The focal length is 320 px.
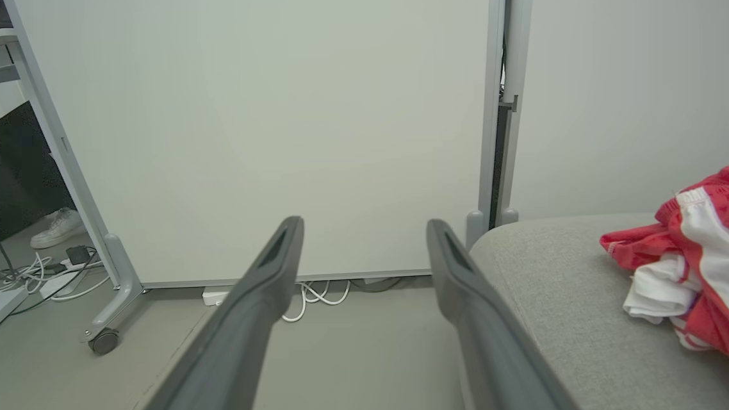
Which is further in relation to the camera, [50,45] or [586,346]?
[50,45]

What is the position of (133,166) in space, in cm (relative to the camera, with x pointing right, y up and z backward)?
(-56.0, 9.2, -75.4)

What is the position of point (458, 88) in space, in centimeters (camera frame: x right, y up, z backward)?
(19.2, 24.0, -64.9)

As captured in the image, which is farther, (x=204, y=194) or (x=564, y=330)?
(x=204, y=194)

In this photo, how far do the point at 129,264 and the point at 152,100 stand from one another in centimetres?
48.6

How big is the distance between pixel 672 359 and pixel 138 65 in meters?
0.94

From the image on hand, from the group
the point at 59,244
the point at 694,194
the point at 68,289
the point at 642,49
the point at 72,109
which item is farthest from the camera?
the point at 59,244

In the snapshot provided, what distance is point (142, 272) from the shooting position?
2.909 feet

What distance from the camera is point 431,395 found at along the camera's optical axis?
599 mm

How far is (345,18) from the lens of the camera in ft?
1.99

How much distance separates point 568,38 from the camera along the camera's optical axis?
0.60 metres

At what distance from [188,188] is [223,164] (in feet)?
0.39

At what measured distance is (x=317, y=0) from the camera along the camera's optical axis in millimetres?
598

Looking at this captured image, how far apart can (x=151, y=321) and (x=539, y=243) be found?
98.2 cm

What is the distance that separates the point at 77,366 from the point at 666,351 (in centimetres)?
111.0

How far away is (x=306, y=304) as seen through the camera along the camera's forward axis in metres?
0.87

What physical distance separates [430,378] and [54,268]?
1.38 m

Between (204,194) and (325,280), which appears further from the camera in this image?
(325,280)

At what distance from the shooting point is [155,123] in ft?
2.32

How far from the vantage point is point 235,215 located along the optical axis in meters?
0.80

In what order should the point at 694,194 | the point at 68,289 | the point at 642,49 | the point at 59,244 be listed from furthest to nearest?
the point at 59,244, the point at 68,289, the point at 642,49, the point at 694,194

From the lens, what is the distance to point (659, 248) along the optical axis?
255mm

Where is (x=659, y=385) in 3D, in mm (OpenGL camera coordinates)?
(217, -133, -214)
